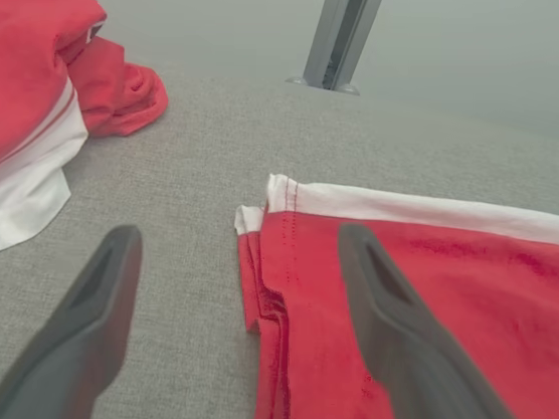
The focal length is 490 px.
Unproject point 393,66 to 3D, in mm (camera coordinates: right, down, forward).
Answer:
(160, -201, 701)

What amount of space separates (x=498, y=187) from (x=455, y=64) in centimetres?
40.4

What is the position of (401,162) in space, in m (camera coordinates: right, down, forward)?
(0.083, -0.032, 0.346)

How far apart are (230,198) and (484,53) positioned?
0.55 m

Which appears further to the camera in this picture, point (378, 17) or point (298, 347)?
point (378, 17)

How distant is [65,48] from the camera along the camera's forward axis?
245 mm

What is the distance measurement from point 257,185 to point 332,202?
51 mm

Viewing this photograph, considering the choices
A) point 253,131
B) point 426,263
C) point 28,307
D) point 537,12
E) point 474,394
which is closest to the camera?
point 474,394

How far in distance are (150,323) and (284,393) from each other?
60 millimetres

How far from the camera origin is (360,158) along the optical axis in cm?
33.8

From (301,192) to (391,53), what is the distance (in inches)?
19.70

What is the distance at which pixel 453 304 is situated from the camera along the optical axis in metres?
0.23

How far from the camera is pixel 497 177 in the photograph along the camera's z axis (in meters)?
0.36

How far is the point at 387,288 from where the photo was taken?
0.290 feet

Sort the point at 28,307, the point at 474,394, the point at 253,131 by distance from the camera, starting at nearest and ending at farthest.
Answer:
the point at 474,394 → the point at 28,307 → the point at 253,131

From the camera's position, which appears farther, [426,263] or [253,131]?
[253,131]

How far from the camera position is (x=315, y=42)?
0.67 metres

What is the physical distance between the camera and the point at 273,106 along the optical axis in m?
0.37

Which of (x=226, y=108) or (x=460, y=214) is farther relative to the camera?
(x=226, y=108)

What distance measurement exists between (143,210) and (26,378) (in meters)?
0.19

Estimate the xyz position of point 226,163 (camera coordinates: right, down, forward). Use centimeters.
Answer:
(-3.1, -2.7, 29.5)

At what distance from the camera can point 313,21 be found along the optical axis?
649 mm

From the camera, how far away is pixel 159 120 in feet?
1.04
